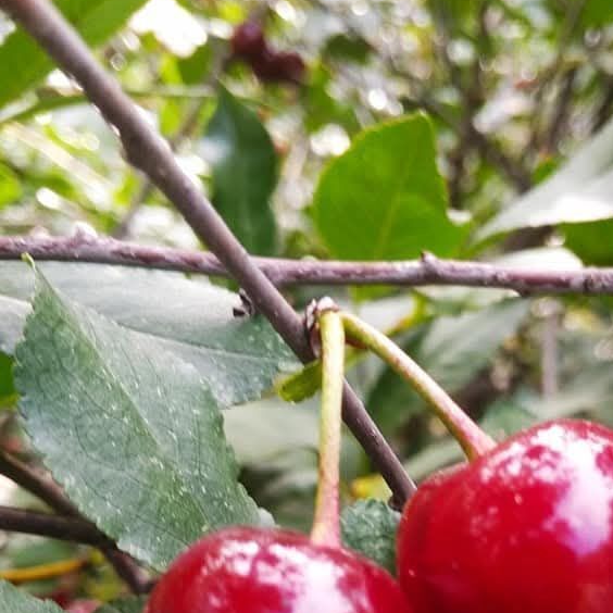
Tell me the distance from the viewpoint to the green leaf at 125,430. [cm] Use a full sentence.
Along the camera's viewing axis, the green leaf at 125,430 is 12.5cm out.
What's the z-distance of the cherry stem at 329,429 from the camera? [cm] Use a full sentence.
The camera sees the cherry stem at 329,429 at a depth of 11.5cm.
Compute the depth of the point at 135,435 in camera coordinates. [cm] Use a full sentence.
The range from the camera to the point at 135,435 is 12.5cm.
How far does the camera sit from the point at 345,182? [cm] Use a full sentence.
The estimated depth of the point at 345,182 from the camera is 19.1cm.
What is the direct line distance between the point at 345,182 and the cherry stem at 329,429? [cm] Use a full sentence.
Between the point at 345,182 and the cherry stem at 329,429, the distance is 8.2cm.
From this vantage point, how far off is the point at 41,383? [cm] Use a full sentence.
From the lens, the point at 41,383 is about 12.1cm away.
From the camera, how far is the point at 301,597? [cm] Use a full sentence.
In this image, the depth of the point at 301,597 is roughly 10.3cm.
